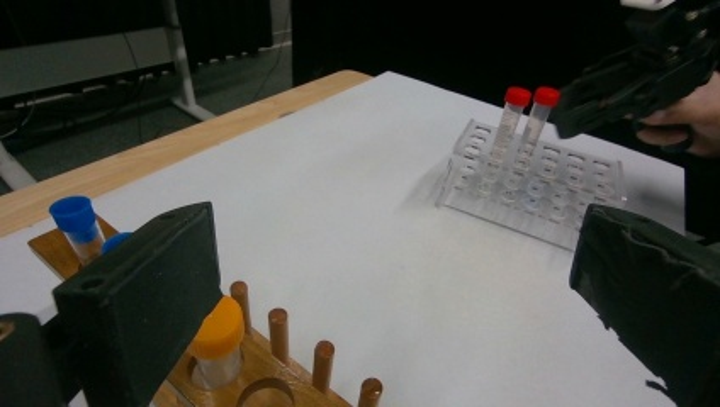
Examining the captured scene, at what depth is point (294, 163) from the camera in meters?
0.441

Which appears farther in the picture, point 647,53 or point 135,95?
point 135,95

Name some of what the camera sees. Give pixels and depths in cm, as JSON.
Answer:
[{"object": "orange-capped tube", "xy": [216, 340], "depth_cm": 13.4}, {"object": "wooden rack", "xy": [281, 373], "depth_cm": 15.9}, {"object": "red-capped tubes", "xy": [540, 114], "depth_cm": 35.4}]

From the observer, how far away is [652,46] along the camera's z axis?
33.2 cm

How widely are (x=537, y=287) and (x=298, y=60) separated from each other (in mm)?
1504

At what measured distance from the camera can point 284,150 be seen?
0.464 m

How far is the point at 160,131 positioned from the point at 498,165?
1691 mm

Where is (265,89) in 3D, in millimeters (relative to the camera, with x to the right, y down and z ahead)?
(-547, -669, 2133)

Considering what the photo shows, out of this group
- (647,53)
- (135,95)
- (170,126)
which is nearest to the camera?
(647,53)

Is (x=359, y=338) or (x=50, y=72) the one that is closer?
(x=359, y=338)

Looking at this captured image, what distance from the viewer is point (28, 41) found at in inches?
59.98

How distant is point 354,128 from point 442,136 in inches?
4.99

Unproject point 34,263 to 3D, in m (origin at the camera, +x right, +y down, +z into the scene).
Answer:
(-0.261, 0.048, 0.294)

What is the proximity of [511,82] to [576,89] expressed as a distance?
80.0 cm

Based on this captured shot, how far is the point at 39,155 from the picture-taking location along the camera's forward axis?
57.17 inches

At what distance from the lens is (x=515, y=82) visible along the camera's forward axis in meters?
1.093

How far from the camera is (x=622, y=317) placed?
0.075 m

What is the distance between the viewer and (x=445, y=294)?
307 millimetres
